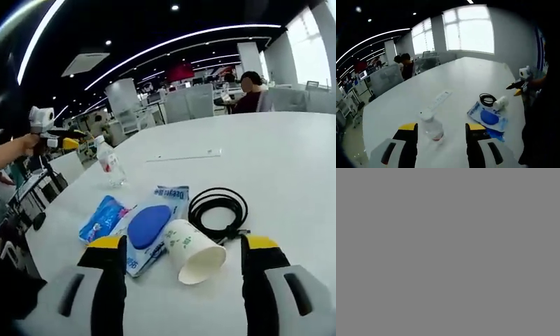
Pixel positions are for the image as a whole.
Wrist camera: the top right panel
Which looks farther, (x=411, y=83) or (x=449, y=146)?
(x=411, y=83)

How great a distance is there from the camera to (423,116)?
16.0cm

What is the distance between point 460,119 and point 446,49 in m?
3.050

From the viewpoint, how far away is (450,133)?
0.933 ft

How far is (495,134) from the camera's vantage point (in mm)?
218

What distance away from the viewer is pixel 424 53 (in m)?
2.837

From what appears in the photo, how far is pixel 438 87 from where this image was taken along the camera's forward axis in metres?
0.621

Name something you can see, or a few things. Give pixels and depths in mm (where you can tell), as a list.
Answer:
- clear water bottle (431,125)
- cup (500,102): 312 mm
- white power strip (441,98): 494 mm
- white table (461,75): 778 mm

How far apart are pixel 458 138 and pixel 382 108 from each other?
2.013 ft

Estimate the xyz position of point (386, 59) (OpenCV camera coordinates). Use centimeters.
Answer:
(-409.8, -202.3, 365.3)

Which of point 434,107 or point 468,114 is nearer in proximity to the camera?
point 468,114

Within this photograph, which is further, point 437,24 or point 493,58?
point 437,24

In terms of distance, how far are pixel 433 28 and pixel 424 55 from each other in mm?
1438

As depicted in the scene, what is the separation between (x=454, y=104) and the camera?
43.2cm

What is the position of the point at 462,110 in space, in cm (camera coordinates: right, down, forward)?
(9.6, 12.0, 38.8)

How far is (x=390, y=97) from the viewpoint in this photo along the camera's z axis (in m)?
0.570

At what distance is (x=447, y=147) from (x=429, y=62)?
5.156ft

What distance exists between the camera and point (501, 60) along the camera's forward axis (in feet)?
5.277
